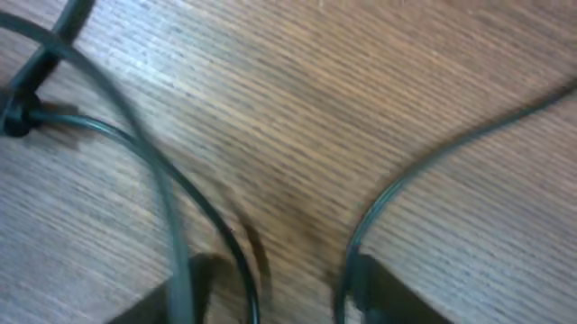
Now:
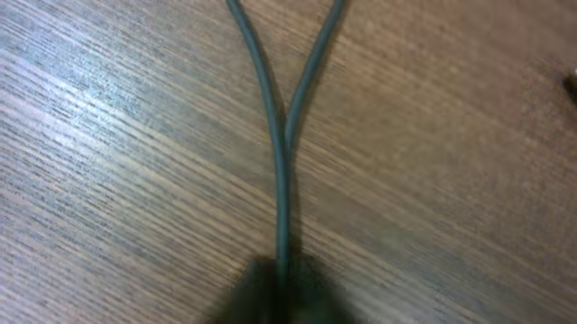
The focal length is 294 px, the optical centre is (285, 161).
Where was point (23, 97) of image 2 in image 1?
out of view
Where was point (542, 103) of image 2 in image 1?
out of view
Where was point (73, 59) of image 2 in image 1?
out of view
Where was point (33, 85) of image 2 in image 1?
out of view
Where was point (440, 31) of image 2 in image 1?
out of view
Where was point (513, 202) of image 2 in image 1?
out of view
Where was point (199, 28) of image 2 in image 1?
out of view
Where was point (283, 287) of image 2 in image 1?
moved
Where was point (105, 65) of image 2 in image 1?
out of view
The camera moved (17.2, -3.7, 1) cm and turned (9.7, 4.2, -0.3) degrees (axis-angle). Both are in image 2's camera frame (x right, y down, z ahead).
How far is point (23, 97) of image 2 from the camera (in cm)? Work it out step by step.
Same point in image 1: out of view, so can't triangulate
Depth by eye ≈ 10.2 cm
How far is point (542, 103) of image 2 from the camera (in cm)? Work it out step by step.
Same point in image 1: out of view, so can't triangulate
Depth by eye ≈ 11.7 cm
